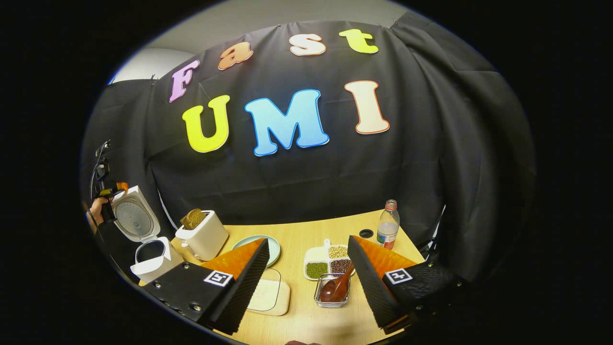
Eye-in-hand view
1. Let me know the depth of the spot at (248, 97). No need to be exact.
603 millimeters
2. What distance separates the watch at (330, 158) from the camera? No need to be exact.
Not in view
3. Where in the image do you see the table, and how far from the camera (in mm)?
(306, 229), 621 millimeters
4. In this picture, how far from the camera is the spot at (347, 155)? No need to be exact.
681 millimeters
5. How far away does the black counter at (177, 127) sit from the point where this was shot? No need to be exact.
No black counter in view
